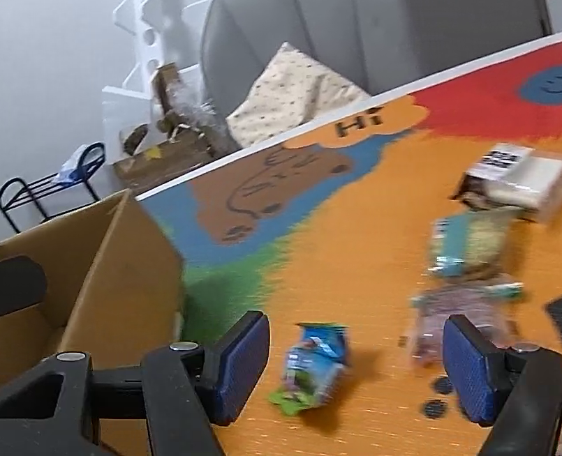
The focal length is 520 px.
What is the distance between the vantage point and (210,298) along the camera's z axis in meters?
0.41

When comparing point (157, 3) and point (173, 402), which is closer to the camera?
point (173, 402)

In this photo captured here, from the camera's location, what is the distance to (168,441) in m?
0.07

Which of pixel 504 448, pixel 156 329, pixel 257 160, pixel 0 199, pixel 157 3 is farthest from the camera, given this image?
pixel 0 199

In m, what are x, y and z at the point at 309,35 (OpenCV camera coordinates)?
(0.057, -0.426, 1.109)

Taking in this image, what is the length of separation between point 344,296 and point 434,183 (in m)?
0.13

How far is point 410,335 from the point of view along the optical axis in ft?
0.89

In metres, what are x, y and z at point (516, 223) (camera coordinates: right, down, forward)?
(0.155, -0.002, 0.322)

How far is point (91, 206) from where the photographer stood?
38.9cm

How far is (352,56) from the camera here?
3.564ft

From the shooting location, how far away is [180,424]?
7.2 centimetres

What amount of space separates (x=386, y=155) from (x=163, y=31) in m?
1.60

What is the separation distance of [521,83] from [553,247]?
0.26m

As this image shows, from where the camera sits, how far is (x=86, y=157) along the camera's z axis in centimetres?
198.7

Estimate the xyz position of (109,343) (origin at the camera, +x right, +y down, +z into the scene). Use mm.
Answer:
(-98, 65, 279)

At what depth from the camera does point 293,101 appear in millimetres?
1082

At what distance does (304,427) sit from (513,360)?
201mm

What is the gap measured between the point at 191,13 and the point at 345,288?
1.77 meters

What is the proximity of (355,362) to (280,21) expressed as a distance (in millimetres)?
972

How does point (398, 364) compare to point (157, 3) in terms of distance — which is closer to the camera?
point (398, 364)

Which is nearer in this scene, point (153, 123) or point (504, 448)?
point (504, 448)

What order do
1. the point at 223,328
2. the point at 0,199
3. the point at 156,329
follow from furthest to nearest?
the point at 0,199, the point at 223,328, the point at 156,329

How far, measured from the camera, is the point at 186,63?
6.419 feet
